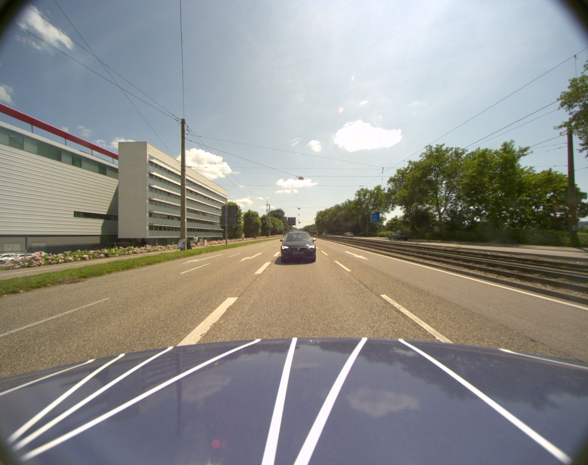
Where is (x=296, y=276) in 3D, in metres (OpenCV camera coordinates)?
(0.06, 1.57, 7.83)

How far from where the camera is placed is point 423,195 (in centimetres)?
3375

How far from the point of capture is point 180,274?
29.8ft

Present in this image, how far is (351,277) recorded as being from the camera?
7.35 m

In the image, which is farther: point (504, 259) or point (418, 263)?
point (504, 259)

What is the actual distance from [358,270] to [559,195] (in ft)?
129

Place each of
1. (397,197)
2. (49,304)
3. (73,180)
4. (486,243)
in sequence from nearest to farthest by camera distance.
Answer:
1. (49,304)
2. (486,243)
3. (397,197)
4. (73,180)

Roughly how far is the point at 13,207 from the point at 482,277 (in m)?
70.4

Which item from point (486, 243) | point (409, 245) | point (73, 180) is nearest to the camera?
point (409, 245)

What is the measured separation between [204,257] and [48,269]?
762 centimetres

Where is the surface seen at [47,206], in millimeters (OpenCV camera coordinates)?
(-54916, -6346, 45843)

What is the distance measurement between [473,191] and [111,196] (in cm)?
8749

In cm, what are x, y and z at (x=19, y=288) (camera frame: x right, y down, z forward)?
(-853, 167, 639)

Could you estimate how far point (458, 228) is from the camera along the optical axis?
112 feet

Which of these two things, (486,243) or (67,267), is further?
(486,243)

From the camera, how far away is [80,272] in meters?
8.89

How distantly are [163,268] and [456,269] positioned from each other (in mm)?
14178

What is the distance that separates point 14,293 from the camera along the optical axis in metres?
6.10

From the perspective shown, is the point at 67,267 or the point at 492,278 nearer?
the point at 492,278

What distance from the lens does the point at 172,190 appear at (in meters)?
60.9

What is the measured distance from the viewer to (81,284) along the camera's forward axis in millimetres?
7708

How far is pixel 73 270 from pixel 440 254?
20.9 meters

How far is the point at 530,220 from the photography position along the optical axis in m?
26.5
